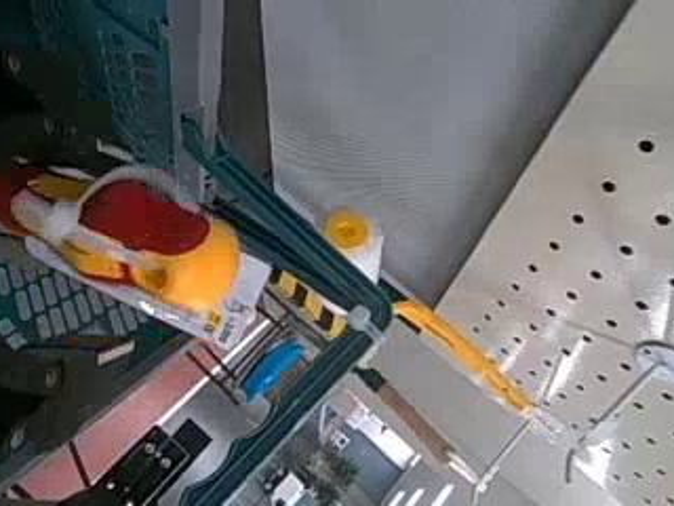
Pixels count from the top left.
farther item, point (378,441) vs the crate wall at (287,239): point (378,441)
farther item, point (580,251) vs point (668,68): point (580,251)
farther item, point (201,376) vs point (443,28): point (201,376)
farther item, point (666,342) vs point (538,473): point (538,473)
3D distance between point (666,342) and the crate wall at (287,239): 23.8 cm
